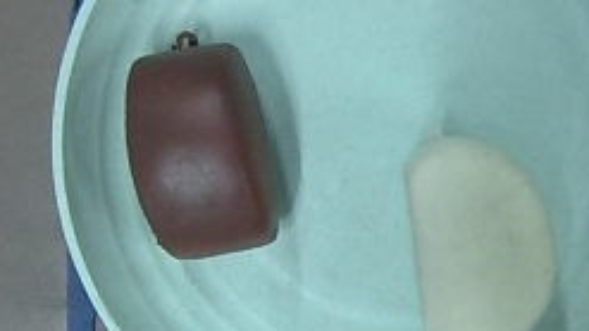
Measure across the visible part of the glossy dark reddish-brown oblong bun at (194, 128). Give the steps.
Physical size ≈ 6.3 cm
Edges: (177, 42), (219, 252)
Size in pixels = sqrt((219 - 177)^2 + (252 - 42)^2) = 214 px
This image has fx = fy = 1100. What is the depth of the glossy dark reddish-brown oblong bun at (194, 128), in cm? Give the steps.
Distance from the camera = focal length * physical size / size in pixels = 1100 * 6.3 / 214 = 32.4 cm
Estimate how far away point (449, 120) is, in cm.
34.8
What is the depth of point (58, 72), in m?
0.35
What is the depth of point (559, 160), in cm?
34.8
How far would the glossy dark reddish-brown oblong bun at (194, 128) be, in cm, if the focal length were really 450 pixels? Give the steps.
Distance from the camera = focal length * physical size / size in pixels = 450 * 6.3 / 214 = 13.2 cm
